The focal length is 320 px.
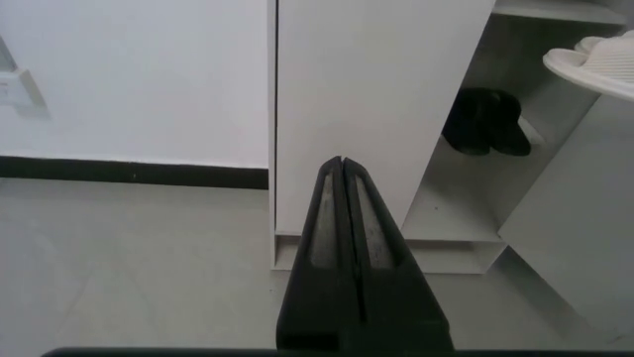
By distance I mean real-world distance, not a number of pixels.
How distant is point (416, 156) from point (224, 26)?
15.98 inches

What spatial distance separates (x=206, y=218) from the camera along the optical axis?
748mm

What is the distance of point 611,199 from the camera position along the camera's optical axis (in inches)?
17.38

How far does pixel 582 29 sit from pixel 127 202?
93.1cm

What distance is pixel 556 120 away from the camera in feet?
1.687

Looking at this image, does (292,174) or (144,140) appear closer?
(292,174)

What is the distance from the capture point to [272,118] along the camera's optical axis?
0.405 m

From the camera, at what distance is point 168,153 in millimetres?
752

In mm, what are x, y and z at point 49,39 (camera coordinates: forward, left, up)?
(582, 485, 258)

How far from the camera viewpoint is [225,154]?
0.759 meters

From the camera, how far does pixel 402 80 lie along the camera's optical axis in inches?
15.11

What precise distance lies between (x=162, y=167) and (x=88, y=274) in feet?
0.891

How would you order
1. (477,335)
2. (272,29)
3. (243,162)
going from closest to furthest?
(272,29) < (477,335) < (243,162)

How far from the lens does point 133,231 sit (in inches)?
27.91

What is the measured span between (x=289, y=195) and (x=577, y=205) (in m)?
0.438

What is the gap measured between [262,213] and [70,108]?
0.460 meters

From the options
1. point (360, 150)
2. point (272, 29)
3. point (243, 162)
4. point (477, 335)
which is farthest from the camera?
point (243, 162)

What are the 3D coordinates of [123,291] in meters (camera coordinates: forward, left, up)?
(0.615, 0.370, -0.211)

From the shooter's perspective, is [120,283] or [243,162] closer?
[120,283]

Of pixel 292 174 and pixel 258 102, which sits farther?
pixel 258 102

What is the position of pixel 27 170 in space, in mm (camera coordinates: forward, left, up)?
(766, 692, 26)

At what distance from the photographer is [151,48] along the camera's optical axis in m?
0.597

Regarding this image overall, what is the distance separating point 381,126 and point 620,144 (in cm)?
31.6
